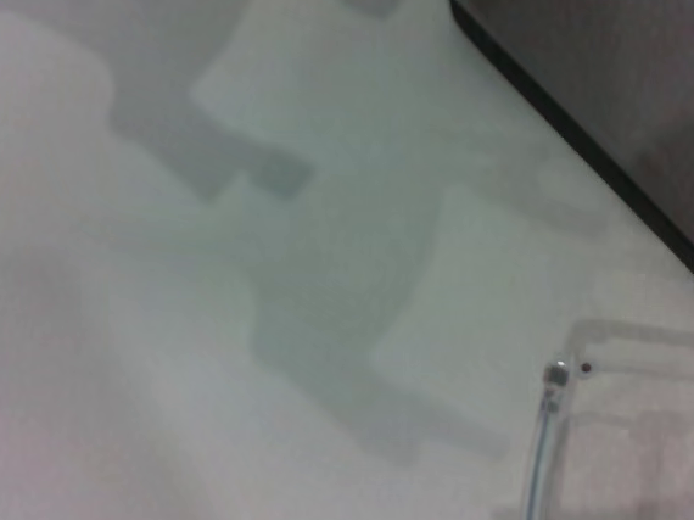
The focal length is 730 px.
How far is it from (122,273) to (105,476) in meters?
0.069

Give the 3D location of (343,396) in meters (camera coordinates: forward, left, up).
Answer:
(0.234, 0.001, -0.043)

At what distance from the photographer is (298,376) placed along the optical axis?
0.239 meters

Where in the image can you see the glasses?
(554, 375)

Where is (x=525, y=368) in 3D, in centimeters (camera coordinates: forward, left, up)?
(22.3, -5.4, -3.3)

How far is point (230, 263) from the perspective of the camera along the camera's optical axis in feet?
0.834

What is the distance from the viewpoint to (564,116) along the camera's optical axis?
0.232 metres

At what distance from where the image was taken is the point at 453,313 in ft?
0.763

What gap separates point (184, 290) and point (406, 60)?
11.1 centimetres

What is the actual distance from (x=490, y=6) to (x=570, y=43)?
1.16 inches

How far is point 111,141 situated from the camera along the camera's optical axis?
0.277m

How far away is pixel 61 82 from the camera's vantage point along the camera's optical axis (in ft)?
0.947

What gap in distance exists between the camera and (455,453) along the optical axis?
0.222 metres

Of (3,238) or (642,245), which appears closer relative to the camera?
(642,245)

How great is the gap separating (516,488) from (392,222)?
0.299 ft

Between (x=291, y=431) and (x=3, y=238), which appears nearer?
(x=291, y=431)

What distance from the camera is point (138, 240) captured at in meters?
0.264
